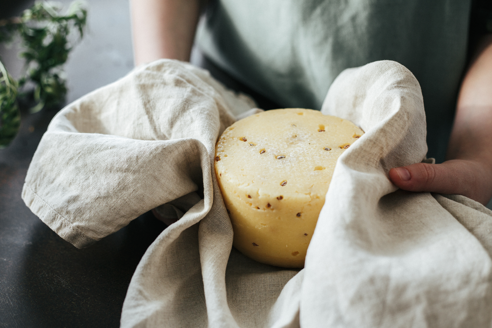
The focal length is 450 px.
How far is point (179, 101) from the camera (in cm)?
40.0
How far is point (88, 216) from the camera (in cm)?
34.5
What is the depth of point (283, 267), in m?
0.362
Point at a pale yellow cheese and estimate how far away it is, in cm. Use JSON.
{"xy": [278, 179], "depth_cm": 33.5}
